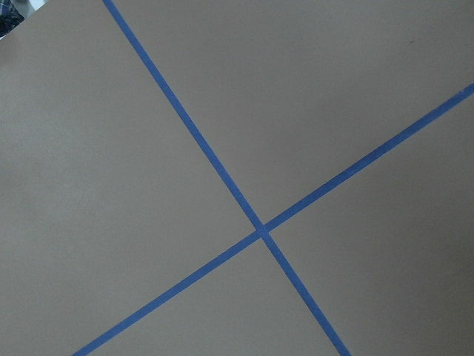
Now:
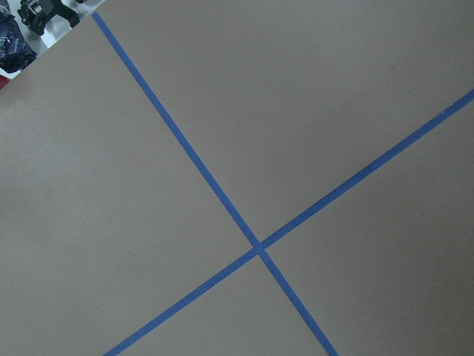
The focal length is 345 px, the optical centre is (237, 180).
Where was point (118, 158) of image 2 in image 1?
[112, 131]
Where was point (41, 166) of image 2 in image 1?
[29, 138]
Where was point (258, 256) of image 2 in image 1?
[261, 239]
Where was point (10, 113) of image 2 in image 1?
out of view
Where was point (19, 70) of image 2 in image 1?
[5, 35]
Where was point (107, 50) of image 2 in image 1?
[101, 13]
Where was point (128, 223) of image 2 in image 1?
[122, 201]
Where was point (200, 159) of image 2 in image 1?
[201, 134]
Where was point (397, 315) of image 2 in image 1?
[406, 304]
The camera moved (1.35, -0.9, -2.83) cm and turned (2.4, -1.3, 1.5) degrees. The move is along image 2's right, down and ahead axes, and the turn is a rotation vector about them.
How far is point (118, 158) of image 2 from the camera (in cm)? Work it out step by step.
In image 1: (112, 131)
Lens distortion: small
With the camera's turn undone = (112, 131) rotated by (-2.4, 1.3, -1.5) degrees = (120, 149)
Parallax in y = 149 - 158 = -9 px, too small to triangulate
Estimated depth ≈ 46.0 cm
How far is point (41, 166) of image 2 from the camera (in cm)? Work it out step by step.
In image 1: (29, 138)
Lens distortion: small
With the camera's turn undone = (29, 138) rotated by (-2.4, 1.3, -1.5) degrees = (39, 158)
Parallax in y = 158 - 166 = -8 px, too small to triangulate
Estimated depth ≈ 47.7 cm
